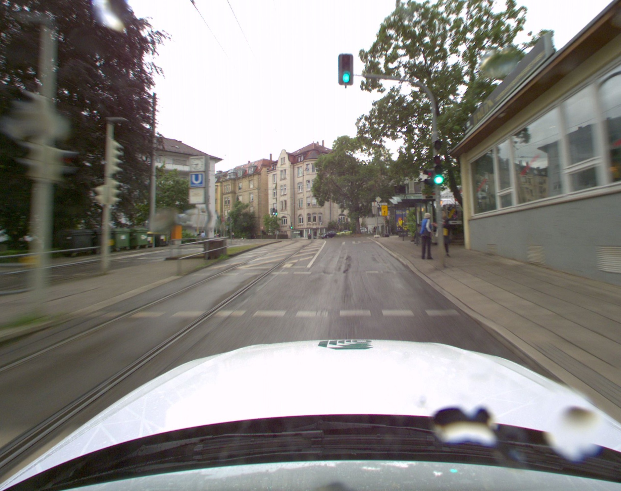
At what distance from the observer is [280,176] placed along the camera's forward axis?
78.6m

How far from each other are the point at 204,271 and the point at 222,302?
15.8ft

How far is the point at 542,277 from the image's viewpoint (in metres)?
6.87

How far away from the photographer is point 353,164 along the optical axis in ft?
156

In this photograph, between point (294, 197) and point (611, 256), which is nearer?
point (611, 256)

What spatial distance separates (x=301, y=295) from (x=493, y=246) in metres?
7.26

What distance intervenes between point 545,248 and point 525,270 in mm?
707

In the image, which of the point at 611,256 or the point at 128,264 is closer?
the point at 611,256

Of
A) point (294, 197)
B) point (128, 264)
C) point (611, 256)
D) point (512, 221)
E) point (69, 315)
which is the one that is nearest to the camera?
point (611, 256)

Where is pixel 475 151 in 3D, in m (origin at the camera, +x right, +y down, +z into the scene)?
(6.35, -3.52, 11.66)

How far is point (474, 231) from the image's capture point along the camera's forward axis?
1216 centimetres

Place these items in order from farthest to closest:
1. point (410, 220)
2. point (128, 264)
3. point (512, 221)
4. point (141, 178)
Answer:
1. point (141, 178)
2. point (410, 220)
3. point (128, 264)
4. point (512, 221)

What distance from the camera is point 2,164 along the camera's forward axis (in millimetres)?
19170

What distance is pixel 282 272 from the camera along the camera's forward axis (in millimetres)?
10438

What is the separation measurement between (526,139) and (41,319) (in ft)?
40.7

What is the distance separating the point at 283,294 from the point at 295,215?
69.6 meters

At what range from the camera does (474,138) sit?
10.7m

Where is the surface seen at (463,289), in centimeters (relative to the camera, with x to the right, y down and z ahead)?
(327, 92, 672)

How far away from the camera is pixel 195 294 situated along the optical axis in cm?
803

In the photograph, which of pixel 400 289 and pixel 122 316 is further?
pixel 400 289

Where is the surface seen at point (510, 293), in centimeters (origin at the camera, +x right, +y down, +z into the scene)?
(389, 91, 607)

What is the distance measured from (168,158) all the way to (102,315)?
170 ft

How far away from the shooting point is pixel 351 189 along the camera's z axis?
4603 centimetres
